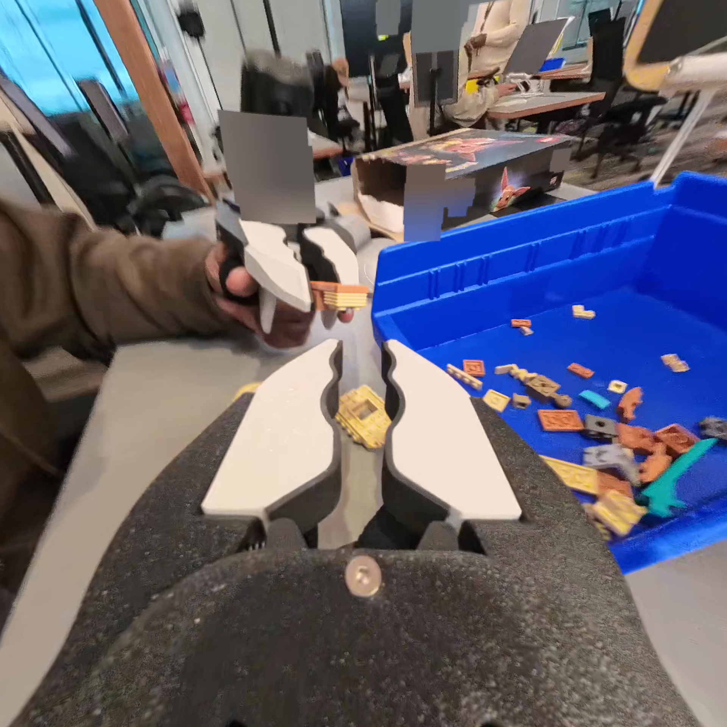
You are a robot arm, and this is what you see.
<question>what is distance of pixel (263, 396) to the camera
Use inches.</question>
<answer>Somewhere near 4 inches.</answer>
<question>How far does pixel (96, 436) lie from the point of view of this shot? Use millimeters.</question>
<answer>Pixel (96, 436) sits about 267 millimeters away.</answer>
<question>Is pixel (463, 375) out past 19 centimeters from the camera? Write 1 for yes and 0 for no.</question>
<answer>1</answer>
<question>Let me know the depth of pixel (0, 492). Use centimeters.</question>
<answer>22 centimeters, roughly.</answer>
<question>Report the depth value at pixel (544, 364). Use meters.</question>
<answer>Close to 0.26 meters.</answer>
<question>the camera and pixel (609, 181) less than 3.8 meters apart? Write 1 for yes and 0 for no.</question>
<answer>1</answer>
